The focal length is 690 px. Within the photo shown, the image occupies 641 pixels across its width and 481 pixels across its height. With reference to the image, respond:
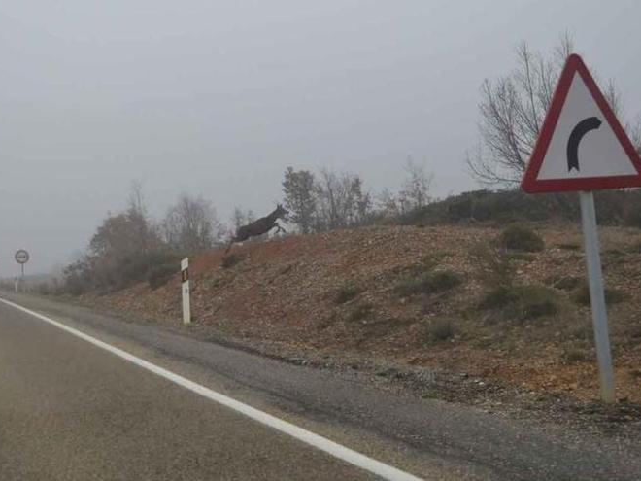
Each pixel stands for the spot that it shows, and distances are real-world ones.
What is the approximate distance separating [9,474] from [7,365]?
505cm

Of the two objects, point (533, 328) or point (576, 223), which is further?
point (576, 223)

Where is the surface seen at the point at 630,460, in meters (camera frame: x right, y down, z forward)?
(1.97, 1.40, 4.37)

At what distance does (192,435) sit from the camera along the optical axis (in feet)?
17.3

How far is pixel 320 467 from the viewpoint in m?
4.39

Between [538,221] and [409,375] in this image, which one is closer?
[409,375]

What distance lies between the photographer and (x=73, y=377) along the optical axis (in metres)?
8.05

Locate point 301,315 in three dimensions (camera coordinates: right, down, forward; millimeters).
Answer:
(-405, 1599, 14703)

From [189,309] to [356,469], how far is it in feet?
45.3

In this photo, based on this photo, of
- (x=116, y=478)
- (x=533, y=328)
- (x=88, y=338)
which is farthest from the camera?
(x=88, y=338)

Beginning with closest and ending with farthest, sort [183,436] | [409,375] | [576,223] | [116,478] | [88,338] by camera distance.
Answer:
[116,478] → [183,436] → [409,375] → [88,338] → [576,223]

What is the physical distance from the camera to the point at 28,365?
906 centimetres

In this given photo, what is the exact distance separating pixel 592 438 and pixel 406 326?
686 cm

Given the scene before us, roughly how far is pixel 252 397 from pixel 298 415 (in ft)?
3.01

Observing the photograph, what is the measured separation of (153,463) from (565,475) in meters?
2.63

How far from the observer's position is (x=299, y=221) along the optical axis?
1678 inches

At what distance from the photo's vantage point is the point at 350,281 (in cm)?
1545

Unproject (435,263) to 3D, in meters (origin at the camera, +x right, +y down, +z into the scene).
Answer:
(2.42, 0.49, 14.47)

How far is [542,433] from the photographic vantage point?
5.11 meters

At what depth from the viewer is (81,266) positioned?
4137 cm

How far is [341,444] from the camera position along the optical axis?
4.89 meters

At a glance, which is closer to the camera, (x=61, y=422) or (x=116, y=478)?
(x=116, y=478)

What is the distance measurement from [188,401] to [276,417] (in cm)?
112
